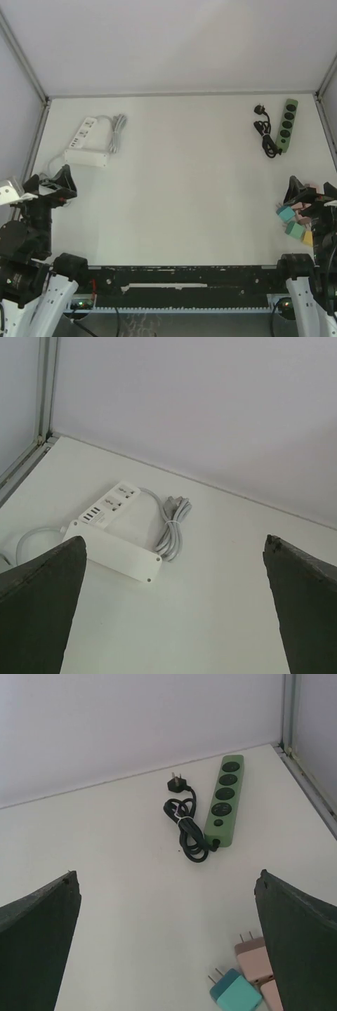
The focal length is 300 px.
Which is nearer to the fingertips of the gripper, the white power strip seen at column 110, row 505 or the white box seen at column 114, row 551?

The white box

